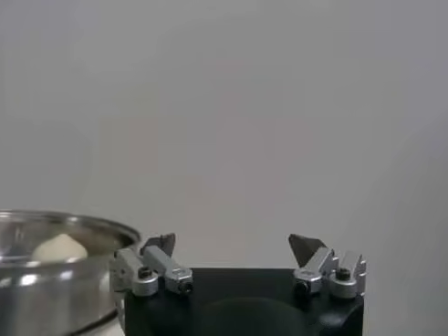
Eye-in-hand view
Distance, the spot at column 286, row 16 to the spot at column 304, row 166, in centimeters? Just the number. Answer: 27.8
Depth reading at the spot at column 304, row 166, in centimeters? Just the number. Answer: 54.9
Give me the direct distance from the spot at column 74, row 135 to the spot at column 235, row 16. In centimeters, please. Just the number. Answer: 39.7
